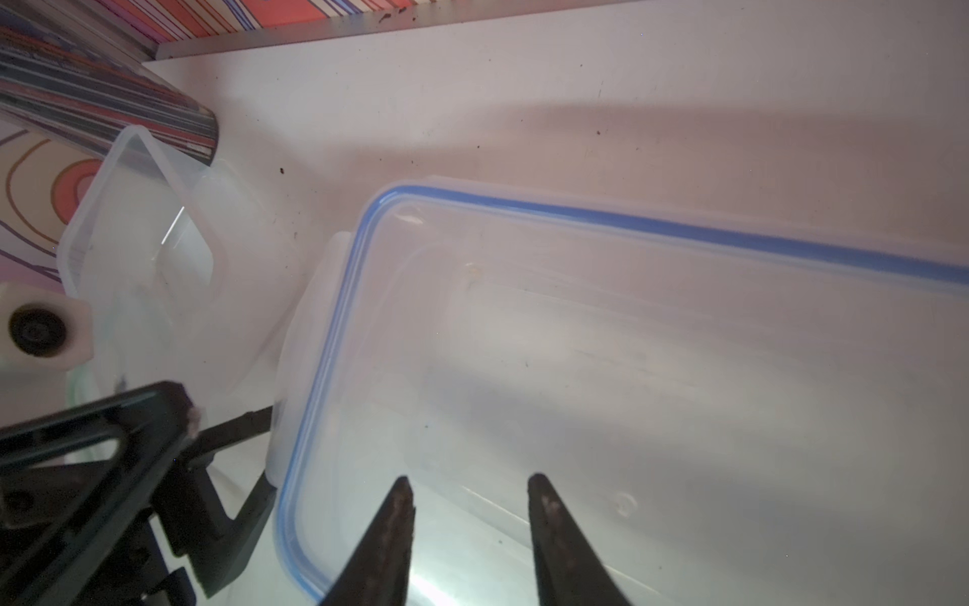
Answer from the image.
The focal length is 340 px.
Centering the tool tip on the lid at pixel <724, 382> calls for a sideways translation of 11.8 centimeters right.
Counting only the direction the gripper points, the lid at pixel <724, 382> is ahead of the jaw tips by 6.3 centimeters.
